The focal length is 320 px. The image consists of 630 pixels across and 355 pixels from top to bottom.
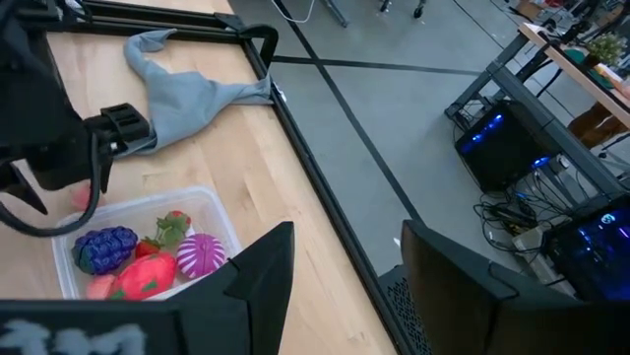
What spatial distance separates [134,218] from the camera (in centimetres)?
37.8

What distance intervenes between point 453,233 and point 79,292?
6.274ft

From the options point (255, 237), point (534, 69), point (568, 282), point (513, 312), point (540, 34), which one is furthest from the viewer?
point (534, 69)

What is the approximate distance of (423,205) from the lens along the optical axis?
1.950m

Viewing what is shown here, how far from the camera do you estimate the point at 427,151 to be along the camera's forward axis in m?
2.296

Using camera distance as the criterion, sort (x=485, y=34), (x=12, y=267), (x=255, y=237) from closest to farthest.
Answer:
(x=12, y=267)
(x=255, y=237)
(x=485, y=34)

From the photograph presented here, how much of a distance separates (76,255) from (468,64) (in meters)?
3.998

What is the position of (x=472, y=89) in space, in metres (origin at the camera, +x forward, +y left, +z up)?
(2.546, -1.253, 0.724)

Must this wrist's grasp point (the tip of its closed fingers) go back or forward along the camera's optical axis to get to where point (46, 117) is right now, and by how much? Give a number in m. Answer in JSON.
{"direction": "forward", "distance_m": 0.110}

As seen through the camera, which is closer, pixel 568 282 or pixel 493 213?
pixel 568 282

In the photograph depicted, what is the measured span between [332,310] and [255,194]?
204mm

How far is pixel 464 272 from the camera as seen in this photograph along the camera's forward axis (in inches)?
2.66

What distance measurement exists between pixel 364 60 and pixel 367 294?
252.7cm

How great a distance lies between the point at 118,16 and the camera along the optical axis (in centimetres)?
58.2

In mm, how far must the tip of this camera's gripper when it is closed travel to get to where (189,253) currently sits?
311

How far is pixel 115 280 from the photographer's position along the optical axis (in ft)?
1.077

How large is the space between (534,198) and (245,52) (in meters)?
2.376

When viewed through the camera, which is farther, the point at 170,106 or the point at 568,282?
the point at 568,282

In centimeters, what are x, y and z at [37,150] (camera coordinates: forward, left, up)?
(25.0, 22.0, 2.3)

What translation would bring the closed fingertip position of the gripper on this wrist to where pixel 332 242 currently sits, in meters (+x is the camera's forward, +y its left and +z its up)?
(0.395, -0.015, -0.080)

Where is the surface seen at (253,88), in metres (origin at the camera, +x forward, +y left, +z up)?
(0.600, 0.118, 0.172)

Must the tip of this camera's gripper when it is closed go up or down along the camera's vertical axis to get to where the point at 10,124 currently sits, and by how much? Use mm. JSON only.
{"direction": "up", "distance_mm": 55}

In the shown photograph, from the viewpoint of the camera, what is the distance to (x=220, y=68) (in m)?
0.633

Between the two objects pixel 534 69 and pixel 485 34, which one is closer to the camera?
pixel 534 69

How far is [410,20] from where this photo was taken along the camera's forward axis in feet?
12.018

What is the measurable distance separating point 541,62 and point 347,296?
2.784 metres

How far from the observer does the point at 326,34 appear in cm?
269.3
